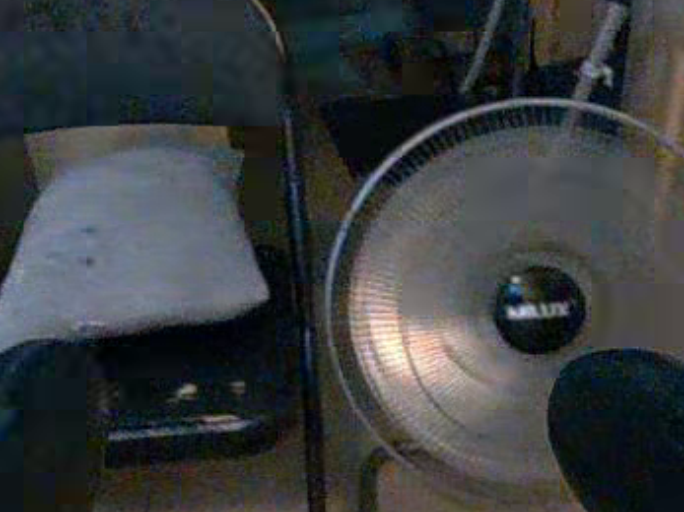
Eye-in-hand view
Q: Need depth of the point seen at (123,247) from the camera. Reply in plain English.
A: I'd say 800 millimeters.
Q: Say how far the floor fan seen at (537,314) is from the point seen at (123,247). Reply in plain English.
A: They're about 436 millimeters apart.
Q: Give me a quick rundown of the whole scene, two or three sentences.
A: Dim, grainy view of a cluttered spot with a round fan on the right, its wire grille facing the camera. On the left a pale, soft-looking item lies over something black and shiny, with a dark vertical bar between the two sides. Dark rounded shapes, probably the gripper's fingers, poke in at the lower left and lower right.
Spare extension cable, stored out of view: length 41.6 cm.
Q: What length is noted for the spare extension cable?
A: The spare extension cable is noted as 41.6 cm long.
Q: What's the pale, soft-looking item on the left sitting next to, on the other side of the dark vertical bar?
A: It's next to the round fan, which is on the right of the bar.
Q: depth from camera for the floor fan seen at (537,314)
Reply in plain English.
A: 859 millimeters or so.
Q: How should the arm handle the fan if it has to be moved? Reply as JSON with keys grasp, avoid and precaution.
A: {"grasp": "stand or base, if reachable", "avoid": "poking fingers through the wire grille", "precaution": "make sure it is switched off and the blades have stopped"}
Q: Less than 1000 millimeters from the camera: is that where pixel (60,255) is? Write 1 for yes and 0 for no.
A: 1
